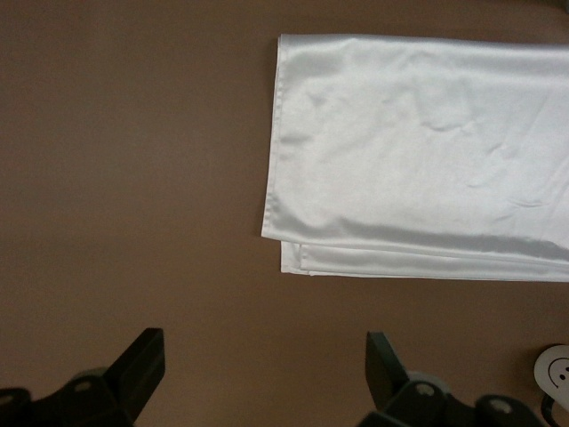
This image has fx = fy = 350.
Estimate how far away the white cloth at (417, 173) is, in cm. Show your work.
Physical size: about 35.8 cm
Edge pixels: (415, 275), (421, 38)
Size in pixels = sqrt((421 - 415)^2 + (275 - 38)^2) = 237 px
Depth = focal length * physical size / size in pixels = 350 * 35.8 / 237 = 52.9 cm
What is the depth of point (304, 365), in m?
0.564
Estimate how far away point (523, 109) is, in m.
0.517
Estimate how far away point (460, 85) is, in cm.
51.4
